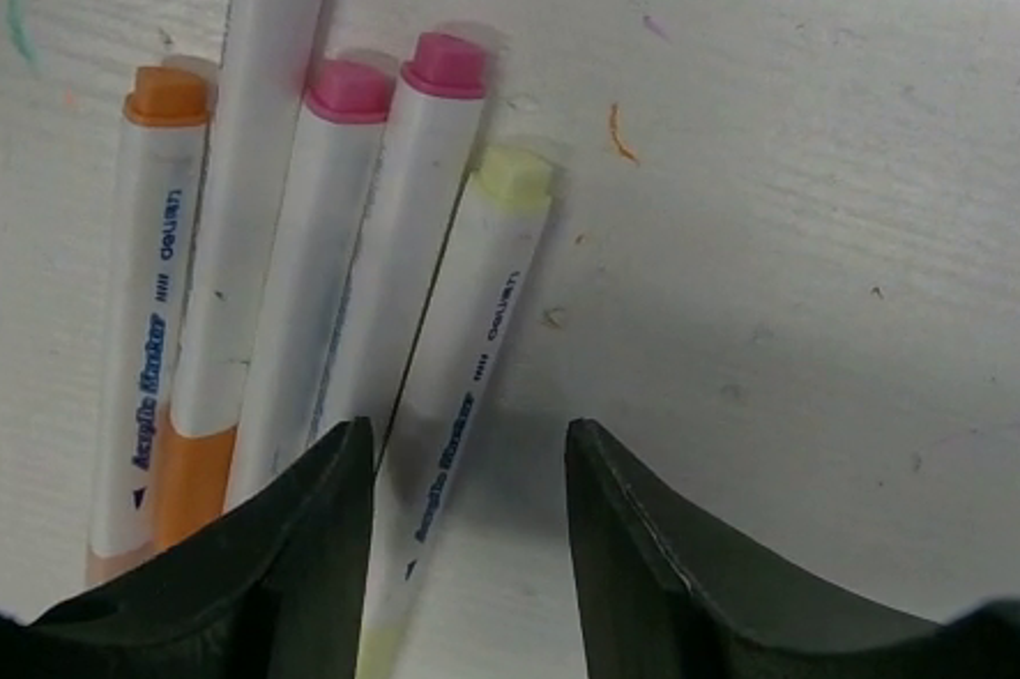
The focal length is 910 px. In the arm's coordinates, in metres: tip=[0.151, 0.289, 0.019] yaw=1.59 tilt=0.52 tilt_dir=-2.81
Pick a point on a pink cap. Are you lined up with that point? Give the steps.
Pink cap: at (445, 67)
Going straight down, the gripper lands at: (470, 405)
Gap right in the image ≈ -0.004 m
Gap up in the image ≈ 0.055 m
Image right, in the arm's axes = (cos(yaw), sin(yaw)) = (cos(1.59), sin(1.59)) = (-0.019, 1.000)
Image up, in the arm's axes = (-sin(yaw), cos(yaw)) = (-1.000, -0.019)
Move = gap right * image right + gap up * image up = -0.004 * (-0.019, 1.000) + 0.055 * (-1.000, -0.019) = (-0.055, -0.005) m
Target = tip + move = (0.151, 0.289) + (-0.055, -0.005) = (0.096, 0.284) m
Length of the move = sqrt((-0.055)^2 + (-0.005)^2) = 0.055 m
Lined up (within 0.02 m)? 0.055 >= 0.02, so no
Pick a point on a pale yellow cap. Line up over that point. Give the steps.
Pale yellow cap: at (512, 173)
Going straight down, the gripper lands at: (470, 405)
Gap right in the image ≈ 0.007 m
Gap up in the image ≈ 0.040 m
Image right, in the arm's axes = (cos(yaw), sin(yaw)) = (cos(1.59), sin(1.59)) = (-0.019, 1.000)
Image up, in the arm's axes = (-sin(yaw), cos(yaw)) = (-1.000, -0.019)
Move = gap right * image right + gap up * image up = 0.007 * (-0.019, 1.000) + 0.040 * (-1.000, -0.019) = (-0.040, 0.006) m
Target = tip + move = (0.151, 0.289) + (-0.040, 0.006) = (0.111, 0.295) m
Length of the move = sqrt((-0.040)^2 + 0.006^2) = 0.040 m
Lined up already (within 0.02 m)? 0.040 >= 0.02, so no
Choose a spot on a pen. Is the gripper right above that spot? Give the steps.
Pen: at (164, 127)
Going straight down, the gripper lands at: (470, 405)
Gap right in the image ≈ -0.046 m
Gap up in the image ≈ 0.046 m
Image right, in the arm's axes = (cos(yaw), sin(yaw)) = (cos(1.59), sin(1.59)) = (-0.019, 1.000)
Image up, in the arm's axes = (-sin(yaw), cos(yaw)) = (-1.000, -0.019)
Move = gap right * image right + gap up * image up = -0.046 * (-0.019, 1.000) + 0.046 * (-1.000, -0.019) = (-0.045, -0.047) m
Target = tip + move = (0.151, 0.289) + (-0.045, -0.047) = (0.106, 0.242) m
Length of the move = sqrt((-0.045)^2 + (-0.047)^2) = 0.065 m
Lined up (within 0.02 m)? 0.065 >= 0.02, so no
